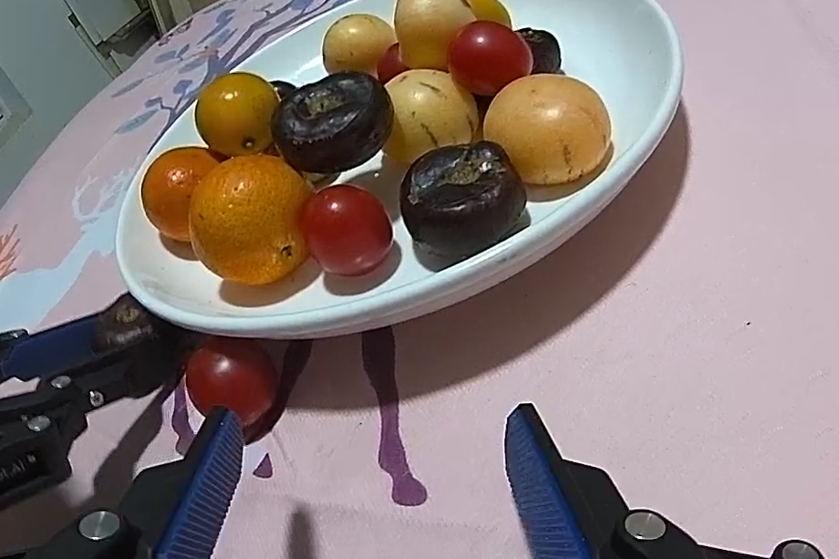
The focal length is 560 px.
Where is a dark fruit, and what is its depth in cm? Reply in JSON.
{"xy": [460, 198], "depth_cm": 16.4}
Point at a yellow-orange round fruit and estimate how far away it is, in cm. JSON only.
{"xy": [247, 201], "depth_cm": 18.0}
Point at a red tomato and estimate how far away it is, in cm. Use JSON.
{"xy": [344, 222], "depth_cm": 17.4}
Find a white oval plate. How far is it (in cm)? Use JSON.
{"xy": [617, 41], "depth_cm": 20.9}
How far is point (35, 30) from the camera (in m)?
1.219
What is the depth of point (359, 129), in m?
0.180
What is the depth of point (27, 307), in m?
0.307
